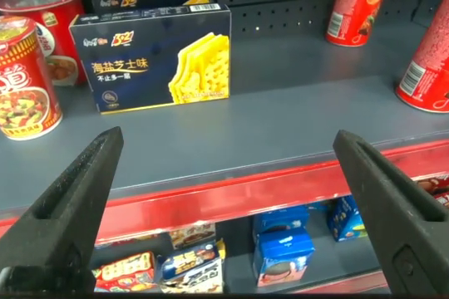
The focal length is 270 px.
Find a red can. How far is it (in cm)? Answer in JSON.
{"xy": [353, 16], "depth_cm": 40.9}
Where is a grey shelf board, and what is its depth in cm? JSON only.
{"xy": [313, 86], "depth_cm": 36.2}
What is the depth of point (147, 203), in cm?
24.2
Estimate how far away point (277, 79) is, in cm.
37.7
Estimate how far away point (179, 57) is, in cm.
29.5
